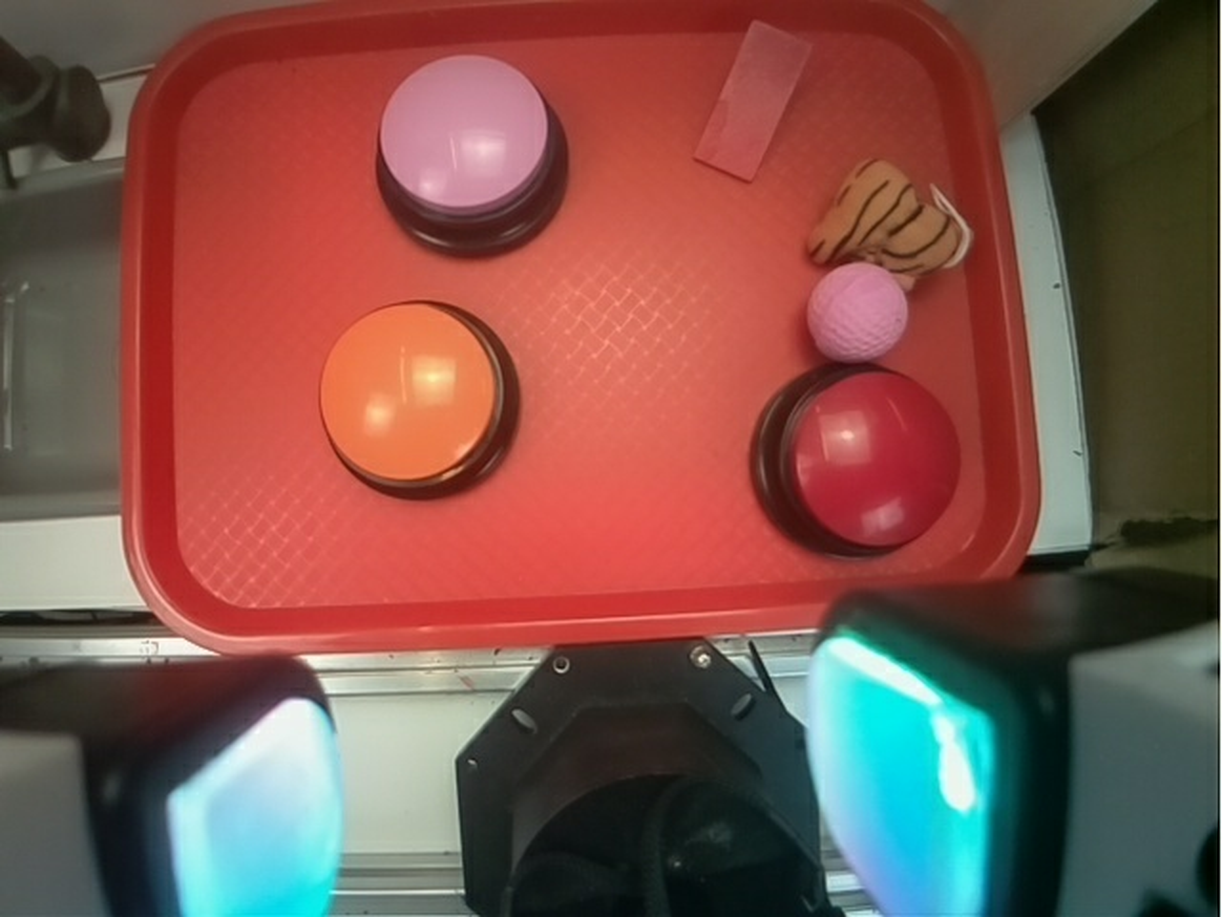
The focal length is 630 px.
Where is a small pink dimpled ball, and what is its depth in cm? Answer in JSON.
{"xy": [858, 312], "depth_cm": 25.3}
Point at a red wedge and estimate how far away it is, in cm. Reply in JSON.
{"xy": [751, 100], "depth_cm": 28.4}
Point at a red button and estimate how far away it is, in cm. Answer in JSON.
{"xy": [871, 453], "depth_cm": 25.2}
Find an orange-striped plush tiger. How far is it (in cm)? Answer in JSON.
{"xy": [890, 220], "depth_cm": 25.9}
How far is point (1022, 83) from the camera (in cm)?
26.6
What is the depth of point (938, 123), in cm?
29.4
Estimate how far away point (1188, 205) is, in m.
0.24
